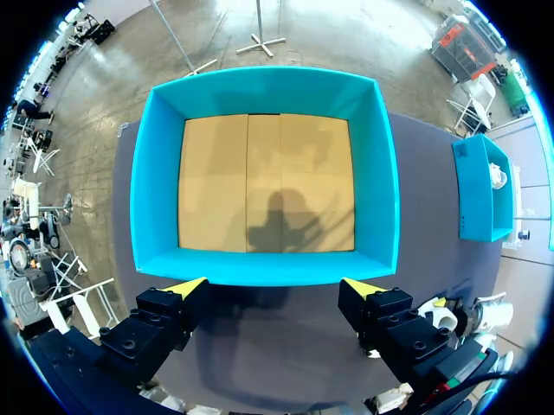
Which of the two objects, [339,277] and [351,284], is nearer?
[351,284]

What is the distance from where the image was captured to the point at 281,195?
13.38 inches

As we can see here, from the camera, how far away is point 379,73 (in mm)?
1086

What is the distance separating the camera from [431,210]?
1.136 ft

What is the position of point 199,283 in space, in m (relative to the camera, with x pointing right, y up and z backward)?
(-0.044, -0.042, -0.094)

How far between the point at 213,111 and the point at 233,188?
16.7cm

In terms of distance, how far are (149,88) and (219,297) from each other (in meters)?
1.72

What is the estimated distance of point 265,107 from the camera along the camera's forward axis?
12.44 inches

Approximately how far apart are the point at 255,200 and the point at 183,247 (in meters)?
0.18

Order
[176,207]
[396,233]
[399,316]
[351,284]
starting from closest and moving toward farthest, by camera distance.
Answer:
[399,316]
[351,284]
[396,233]
[176,207]

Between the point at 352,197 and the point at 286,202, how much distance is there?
0.438 ft

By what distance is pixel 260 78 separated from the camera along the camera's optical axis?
228mm

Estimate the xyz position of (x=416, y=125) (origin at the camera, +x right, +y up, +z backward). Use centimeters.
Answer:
(38.7, 23.6, -34.6)

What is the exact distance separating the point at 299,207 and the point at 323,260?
10.9 centimetres

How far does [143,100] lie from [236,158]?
149.1cm

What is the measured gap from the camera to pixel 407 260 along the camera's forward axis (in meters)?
0.35

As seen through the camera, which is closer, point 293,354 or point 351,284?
point 351,284

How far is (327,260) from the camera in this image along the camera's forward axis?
0.28 m

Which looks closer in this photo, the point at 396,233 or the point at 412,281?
the point at 396,233

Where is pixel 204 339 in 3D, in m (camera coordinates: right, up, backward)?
(-0.172, -0.311, -0.343)

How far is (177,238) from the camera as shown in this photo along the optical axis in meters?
0.34

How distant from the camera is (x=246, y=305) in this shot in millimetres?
343

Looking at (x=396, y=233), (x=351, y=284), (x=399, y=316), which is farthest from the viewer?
(x=396, y=233)
